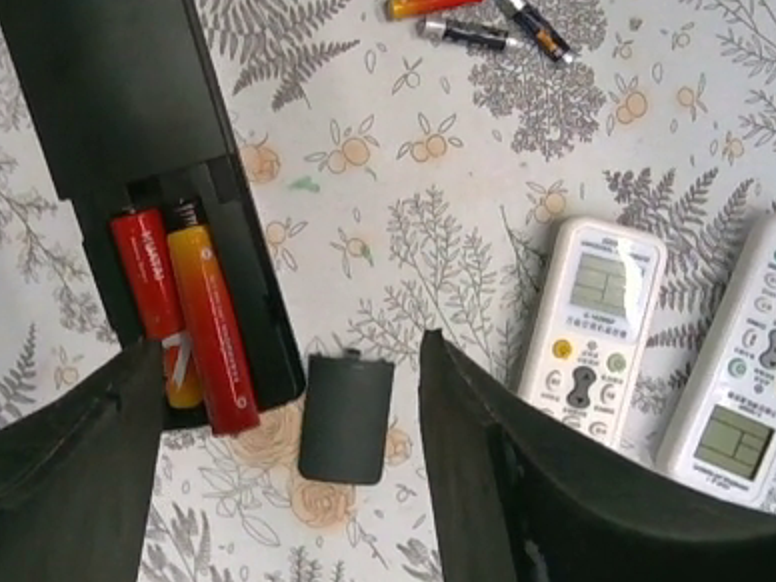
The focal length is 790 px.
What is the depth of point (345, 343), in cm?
35.6
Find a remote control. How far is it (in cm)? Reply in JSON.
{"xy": [749, 385], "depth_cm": 34.4}
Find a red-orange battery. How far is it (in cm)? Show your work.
Pixel: (141, 231)
Edge pixels: (133, 213), (191, 406)
Size in the image = sqrt((191 - 133)**2 + (406 - 213)**2) = 202 px
Real size ~ 4.3 cm
Depth = focal length * real size / size in the image = 790 * 4.3 / 202 = 16.8 cm
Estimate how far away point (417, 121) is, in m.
0.355
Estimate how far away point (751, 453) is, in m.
0.347
